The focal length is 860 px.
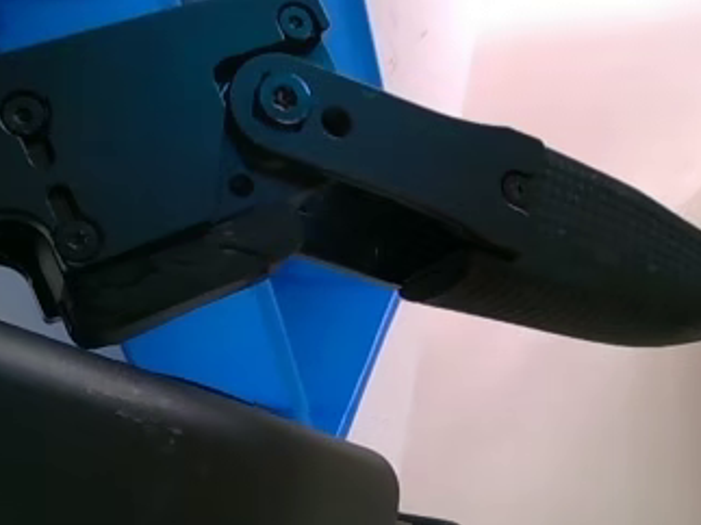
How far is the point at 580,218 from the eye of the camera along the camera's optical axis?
9.2cm

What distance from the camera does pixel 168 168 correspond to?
0.257ft

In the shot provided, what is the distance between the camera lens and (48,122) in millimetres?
75

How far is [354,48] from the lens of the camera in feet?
1.171

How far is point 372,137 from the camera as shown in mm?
84

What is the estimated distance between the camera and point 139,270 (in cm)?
7.8

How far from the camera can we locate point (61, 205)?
0.075 m

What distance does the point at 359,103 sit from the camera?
0.278 feet

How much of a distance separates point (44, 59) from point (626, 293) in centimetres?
6.4

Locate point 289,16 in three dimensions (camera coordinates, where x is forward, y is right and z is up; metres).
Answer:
(0.087, -0.006, 0.025)

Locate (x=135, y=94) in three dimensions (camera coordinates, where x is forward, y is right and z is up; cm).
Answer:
(7.9, -2.0, 1.6)

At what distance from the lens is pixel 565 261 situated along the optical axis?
90mm

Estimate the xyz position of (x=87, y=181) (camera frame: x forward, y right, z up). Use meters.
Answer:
(0.075, -0.023, 0.007)
